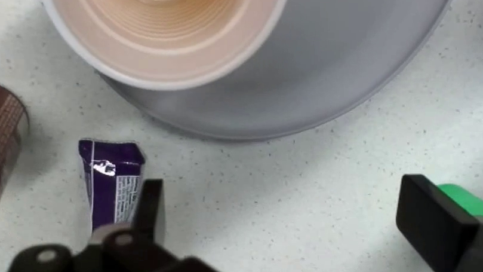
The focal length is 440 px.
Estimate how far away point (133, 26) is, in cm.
21.7
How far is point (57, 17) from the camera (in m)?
0.16
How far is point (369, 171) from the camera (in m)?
0.37
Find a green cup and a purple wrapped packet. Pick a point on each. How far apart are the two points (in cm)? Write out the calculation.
Green cup: at (476, 204), depth ≈ 36.1 cm
Purple wrapped packet: at (112, 171), depth ≈ 30.9 cm
Difference in the image plane ≈ 29.3 cm
Depth difference = 36.1 - 30.9 = 5.2 cm
Distance = √(difference in the image plane² + depth difference²) = √(29.3² + 5.2²) = 29.8 cm
